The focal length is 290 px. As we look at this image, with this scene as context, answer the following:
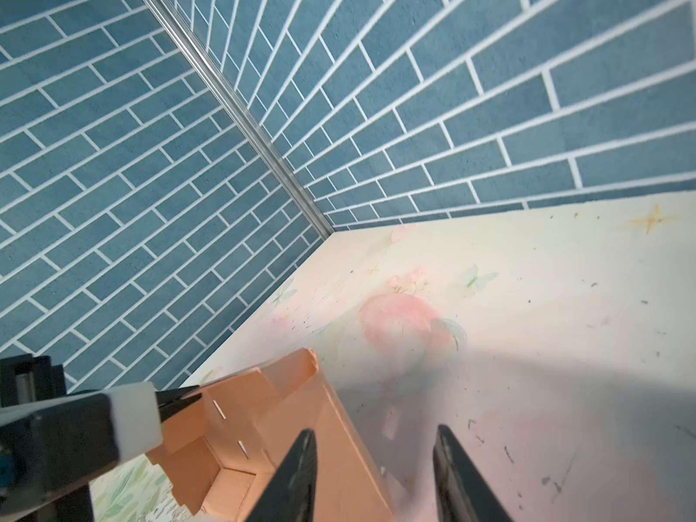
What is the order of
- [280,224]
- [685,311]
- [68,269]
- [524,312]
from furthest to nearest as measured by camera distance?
1. [280,224]
2. [68,269]
3. [524,312]
4. [685,311]

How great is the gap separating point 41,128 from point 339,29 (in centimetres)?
58.6

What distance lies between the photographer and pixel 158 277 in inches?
26.59

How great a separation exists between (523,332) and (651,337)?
7.5cm

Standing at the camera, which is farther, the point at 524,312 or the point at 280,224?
the point at 280,224

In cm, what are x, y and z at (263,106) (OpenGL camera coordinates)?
(-18.0, 31.3, -67.0)

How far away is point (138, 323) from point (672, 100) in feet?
2.807

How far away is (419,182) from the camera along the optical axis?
0.464m

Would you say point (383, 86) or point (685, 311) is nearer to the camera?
point (685, 311)

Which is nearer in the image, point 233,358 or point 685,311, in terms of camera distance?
point 685,311

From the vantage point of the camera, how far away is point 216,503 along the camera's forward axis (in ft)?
0.908

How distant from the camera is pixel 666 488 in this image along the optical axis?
0.387 ft

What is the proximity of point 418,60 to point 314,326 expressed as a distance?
35.7 centimetres

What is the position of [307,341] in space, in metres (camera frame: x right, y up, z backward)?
(-0.057, -0.112, -0.434)

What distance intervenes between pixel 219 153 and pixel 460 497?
80.0 centimetres

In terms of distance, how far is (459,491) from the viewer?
0.063 meters

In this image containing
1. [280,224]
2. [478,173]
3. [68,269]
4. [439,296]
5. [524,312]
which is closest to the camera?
[524,312]

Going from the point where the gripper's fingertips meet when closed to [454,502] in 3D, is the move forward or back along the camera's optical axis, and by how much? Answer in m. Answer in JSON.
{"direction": "back", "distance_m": 0.028}

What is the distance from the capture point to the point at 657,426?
0.441 feet

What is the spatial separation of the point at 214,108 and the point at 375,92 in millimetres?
485

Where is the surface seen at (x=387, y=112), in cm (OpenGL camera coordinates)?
(5.8, 19.4, -41.9)

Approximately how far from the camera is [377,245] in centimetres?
54.6

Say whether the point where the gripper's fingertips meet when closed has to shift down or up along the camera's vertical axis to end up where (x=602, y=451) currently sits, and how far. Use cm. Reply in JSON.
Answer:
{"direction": "down", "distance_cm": 4.0}

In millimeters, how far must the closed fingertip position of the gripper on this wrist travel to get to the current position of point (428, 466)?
137

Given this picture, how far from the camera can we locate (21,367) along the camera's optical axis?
176 mm

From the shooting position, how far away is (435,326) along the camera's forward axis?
29.1 cm

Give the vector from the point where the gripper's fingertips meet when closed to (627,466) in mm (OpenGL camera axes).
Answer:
(132, -41, -39)
